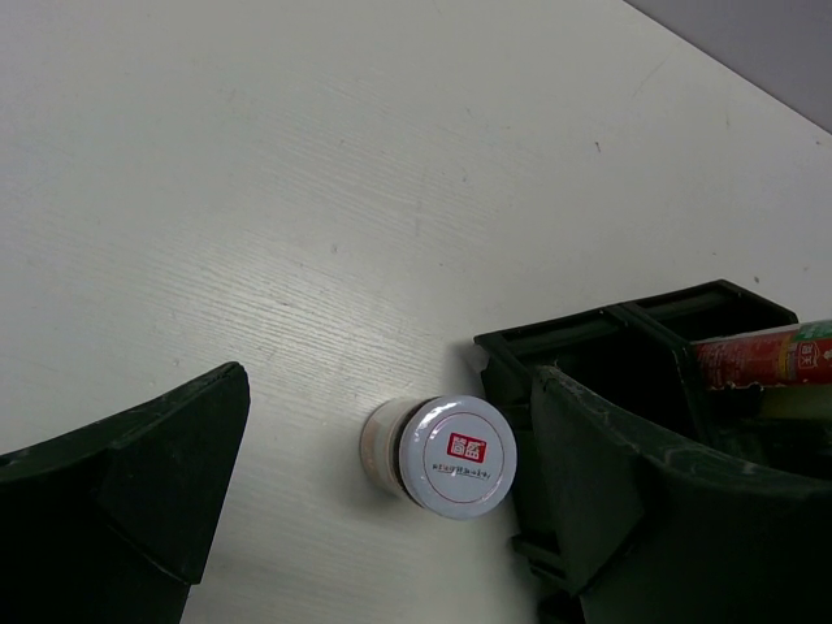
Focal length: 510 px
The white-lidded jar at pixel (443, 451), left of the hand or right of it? right
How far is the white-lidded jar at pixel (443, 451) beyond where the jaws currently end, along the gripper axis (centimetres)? roughly 2.6 centimetres
